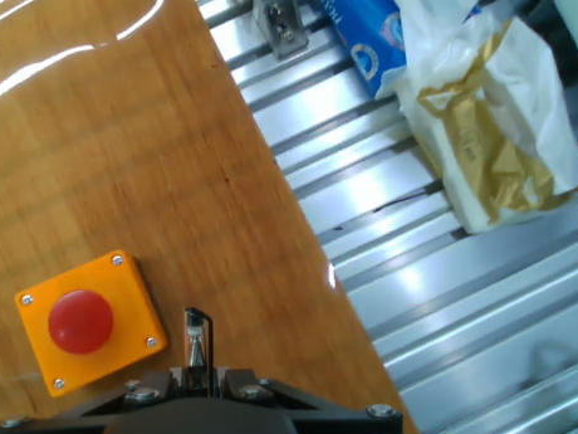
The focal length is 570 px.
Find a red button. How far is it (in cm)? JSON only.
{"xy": [81, 316], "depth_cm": 34.5}
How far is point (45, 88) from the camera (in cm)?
46.1
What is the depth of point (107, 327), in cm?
34.6
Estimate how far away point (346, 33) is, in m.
0.439
